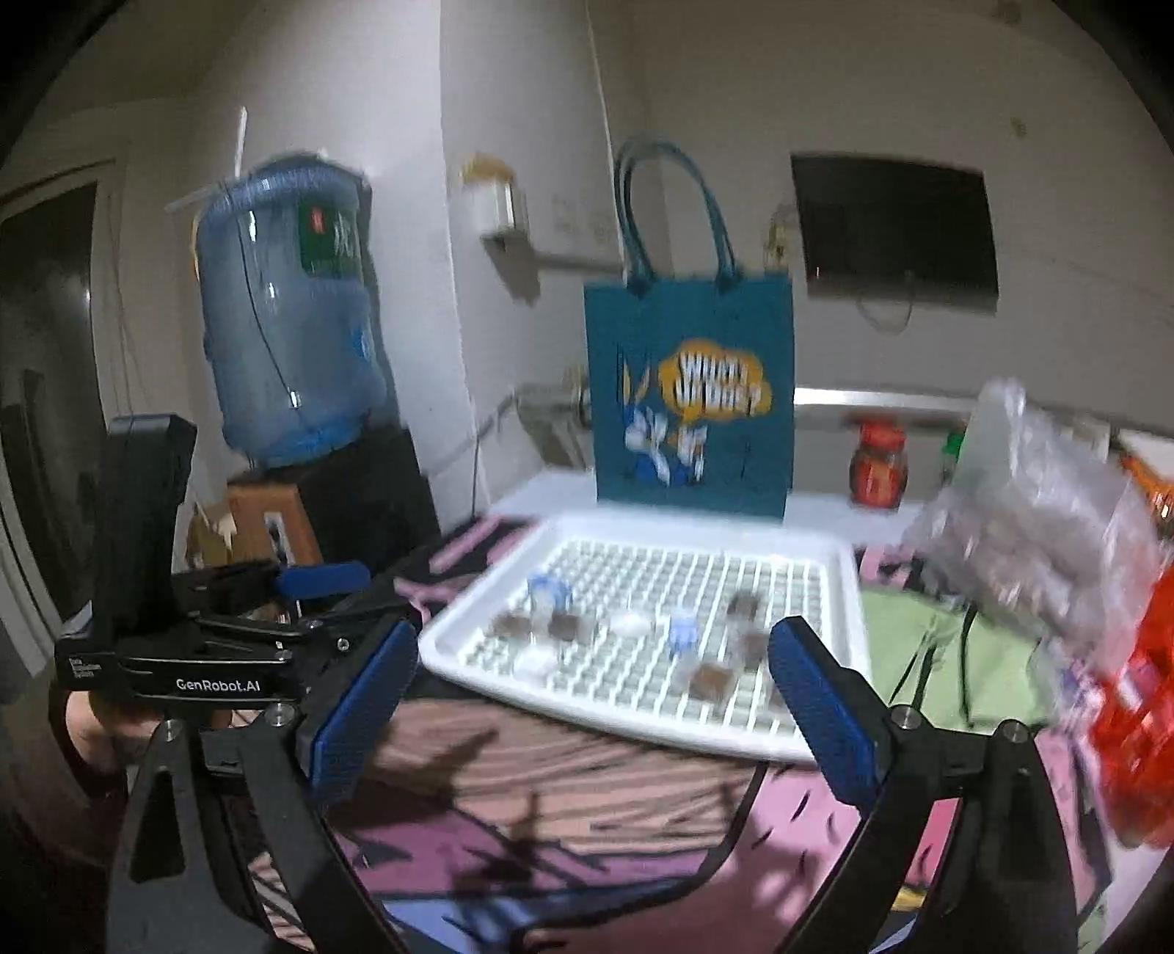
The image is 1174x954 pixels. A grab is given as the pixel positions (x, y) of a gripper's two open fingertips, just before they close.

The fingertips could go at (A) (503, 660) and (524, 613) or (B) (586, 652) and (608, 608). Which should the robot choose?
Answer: A

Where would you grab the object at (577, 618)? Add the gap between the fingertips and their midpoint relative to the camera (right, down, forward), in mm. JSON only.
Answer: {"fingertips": [[489, 627], [595, 628]], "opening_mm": 90, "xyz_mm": [-40, 113, 360]}

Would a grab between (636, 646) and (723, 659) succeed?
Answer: No

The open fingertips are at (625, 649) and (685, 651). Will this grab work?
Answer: No

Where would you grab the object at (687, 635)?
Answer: [[655, 639], [712, 639]]

